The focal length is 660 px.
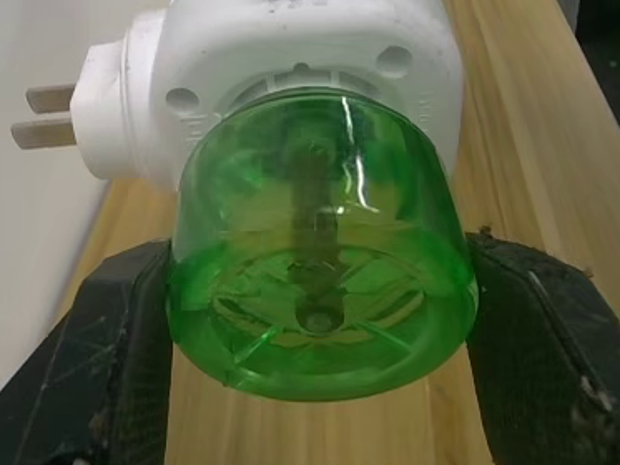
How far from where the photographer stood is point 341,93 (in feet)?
0.294

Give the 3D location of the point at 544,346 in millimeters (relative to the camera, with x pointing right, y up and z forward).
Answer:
(25, -12, 71)

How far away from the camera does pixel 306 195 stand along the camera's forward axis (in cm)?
8.0

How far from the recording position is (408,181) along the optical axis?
0.277ft

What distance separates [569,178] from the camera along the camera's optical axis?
36.4cm

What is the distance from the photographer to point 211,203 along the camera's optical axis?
8.5cm

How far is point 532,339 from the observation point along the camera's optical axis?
74 mm

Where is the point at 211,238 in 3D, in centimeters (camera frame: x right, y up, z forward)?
(-1.2, -0.1, 8.1)

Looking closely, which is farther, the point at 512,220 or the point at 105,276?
the point at 512,220

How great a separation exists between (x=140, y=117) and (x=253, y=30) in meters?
0.025

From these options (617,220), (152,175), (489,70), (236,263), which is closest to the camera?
(236,263)

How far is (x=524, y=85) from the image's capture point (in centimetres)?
43.6

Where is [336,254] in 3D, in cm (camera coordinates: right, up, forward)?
(0.3, -0.3, 8.0)

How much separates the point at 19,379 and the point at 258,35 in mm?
52

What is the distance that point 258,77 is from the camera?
9.2cm

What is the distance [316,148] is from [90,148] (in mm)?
42

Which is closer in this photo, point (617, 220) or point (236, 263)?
point (236, 263)

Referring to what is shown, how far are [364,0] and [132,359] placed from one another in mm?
55

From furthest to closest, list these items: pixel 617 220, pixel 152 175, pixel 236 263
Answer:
pixel 617 220 > pixel 152 175 > pixel 236 263

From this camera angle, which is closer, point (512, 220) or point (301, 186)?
point (301, 186)

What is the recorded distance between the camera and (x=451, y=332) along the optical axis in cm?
8.7

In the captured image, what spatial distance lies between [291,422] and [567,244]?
0.160 metres

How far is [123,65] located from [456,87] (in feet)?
0.167
